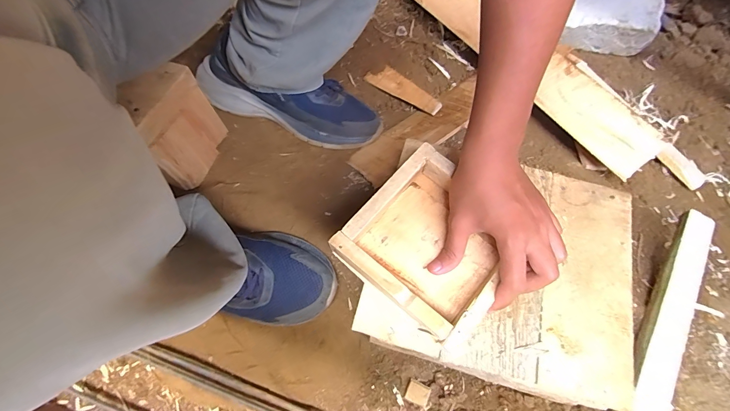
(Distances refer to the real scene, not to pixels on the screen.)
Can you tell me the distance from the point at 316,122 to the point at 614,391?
1.586 feet

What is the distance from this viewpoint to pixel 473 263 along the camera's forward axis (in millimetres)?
347

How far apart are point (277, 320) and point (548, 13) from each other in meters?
0.40

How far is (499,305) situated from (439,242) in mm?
84

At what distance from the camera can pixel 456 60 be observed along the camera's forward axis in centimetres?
64.0

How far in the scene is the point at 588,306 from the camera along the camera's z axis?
1.127 ft

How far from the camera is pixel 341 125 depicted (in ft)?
1.74

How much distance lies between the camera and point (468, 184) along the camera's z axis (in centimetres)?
31.8

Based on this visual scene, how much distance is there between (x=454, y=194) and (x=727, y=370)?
0.39 meters

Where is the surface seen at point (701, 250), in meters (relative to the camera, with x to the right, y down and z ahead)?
(0.407, 0.055, 0.410)

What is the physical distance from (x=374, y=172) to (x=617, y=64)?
57.4cm

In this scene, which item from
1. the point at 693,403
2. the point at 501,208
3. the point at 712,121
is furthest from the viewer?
the point at 712,121

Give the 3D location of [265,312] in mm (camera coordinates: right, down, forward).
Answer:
(-119, 128, 407)

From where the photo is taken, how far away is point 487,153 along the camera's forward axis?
304 mm

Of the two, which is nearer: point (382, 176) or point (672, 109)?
point (382, 176)

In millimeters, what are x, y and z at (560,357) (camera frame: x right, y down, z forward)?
(187, 146, 325)

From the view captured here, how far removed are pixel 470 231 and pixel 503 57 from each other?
0.494 ft

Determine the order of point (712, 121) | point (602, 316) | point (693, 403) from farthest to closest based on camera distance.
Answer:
point (712, 121) > point (693, 403) > point (602, 316)

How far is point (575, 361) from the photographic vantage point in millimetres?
323

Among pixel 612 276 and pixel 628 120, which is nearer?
pixel 612 276

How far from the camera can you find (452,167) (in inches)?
13.96

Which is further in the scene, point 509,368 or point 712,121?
point 712,121

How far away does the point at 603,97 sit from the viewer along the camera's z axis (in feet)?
1.75
